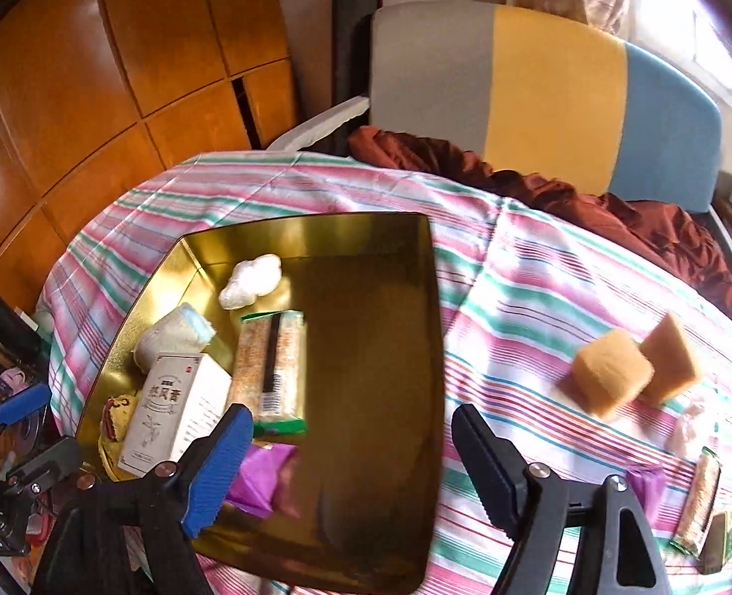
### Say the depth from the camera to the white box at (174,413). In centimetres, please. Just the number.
15.6

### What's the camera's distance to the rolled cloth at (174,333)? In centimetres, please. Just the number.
22.2

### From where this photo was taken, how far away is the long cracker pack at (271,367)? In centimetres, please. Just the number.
21.0

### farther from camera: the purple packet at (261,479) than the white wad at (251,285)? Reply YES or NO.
NO

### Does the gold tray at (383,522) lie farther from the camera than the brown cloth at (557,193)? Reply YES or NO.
NO

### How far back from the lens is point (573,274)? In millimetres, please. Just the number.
272

